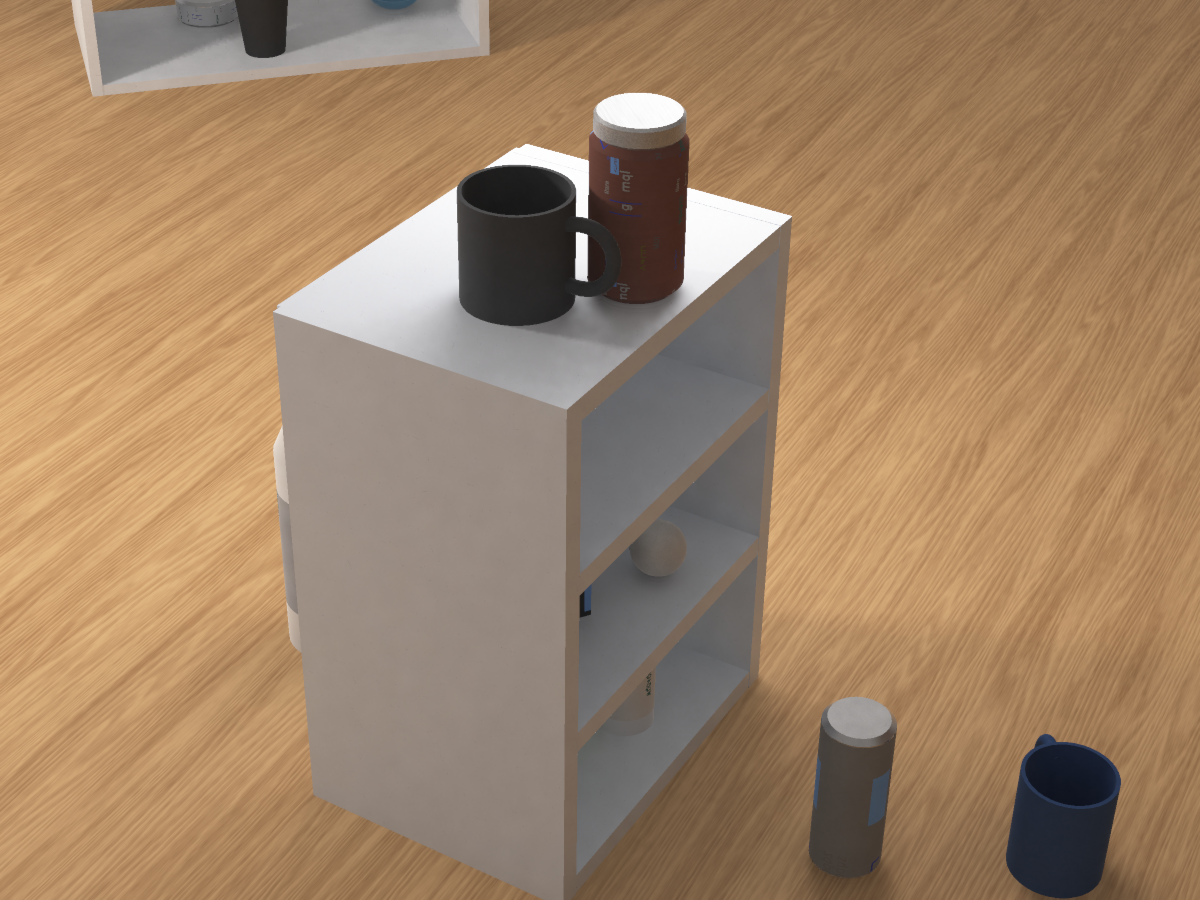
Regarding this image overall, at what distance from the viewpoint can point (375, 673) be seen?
1.446 metres

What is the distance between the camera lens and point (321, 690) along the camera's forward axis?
4.884ft

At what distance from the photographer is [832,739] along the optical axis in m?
1.424

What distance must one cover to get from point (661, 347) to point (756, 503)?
28.0 cm

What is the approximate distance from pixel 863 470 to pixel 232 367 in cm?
64.6

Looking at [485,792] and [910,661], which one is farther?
[910,661]

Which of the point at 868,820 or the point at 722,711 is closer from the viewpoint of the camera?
the point at 868,820

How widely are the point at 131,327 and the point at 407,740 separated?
836 millimetres

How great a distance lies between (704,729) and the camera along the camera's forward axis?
160.7 centimetres

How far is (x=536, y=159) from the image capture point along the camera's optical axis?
152.3cm

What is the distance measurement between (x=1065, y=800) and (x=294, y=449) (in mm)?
622

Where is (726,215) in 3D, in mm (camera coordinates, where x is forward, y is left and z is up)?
(1450, -90, 166)

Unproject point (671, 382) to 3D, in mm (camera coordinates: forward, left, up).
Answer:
(1517, -53, 50)

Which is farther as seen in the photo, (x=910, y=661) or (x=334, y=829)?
(x=910, y=661)

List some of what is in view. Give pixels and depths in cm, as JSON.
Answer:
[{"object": "can", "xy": [852, 786], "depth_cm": 143.6}, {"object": "ball", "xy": [659, 549], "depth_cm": 151.3}]

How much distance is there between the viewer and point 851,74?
2.732 m

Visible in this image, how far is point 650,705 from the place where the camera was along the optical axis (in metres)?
1.588

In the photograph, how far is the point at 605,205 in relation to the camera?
130.4 cm
